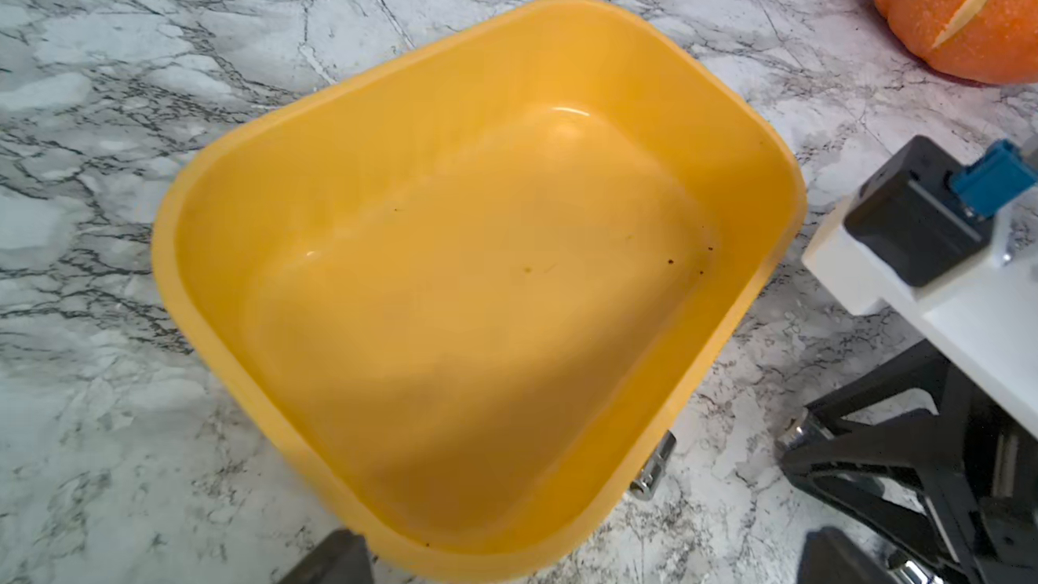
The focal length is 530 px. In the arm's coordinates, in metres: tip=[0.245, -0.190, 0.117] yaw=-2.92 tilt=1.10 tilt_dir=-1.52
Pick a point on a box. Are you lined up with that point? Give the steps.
Box: at (482, 280)
Where the gripper would land if it went straight down: (517, 574)
Offset right in the image ~ -0.009 m
Offset up in the image ~ 0.110 m
Image right, in the arm's axes = (cos(yaw), sin(yaw)) = (cos(-2.92), sin(-2.92)) = (-0.976, -0.220)
Image up, in the arm's axes = (-sin(yaw), cos(yaw)) = (0.220, -0.976)
Move = offset right * image right + offset up * image up = -0.009 * (-0.976, -0.220) + 0.110 * (0.220, -0.976) = (0.033, -0.105) m
Goal = tip + move = (0.245, -0.190) + (0.033, -0.105) = (0.278, -0.295) m
Distance to move = sqrt(0.033**2 + (-0.105)**2) = 0.110 m
Lined up (within 0.02 m)? 0.110 >= 0.02, so no
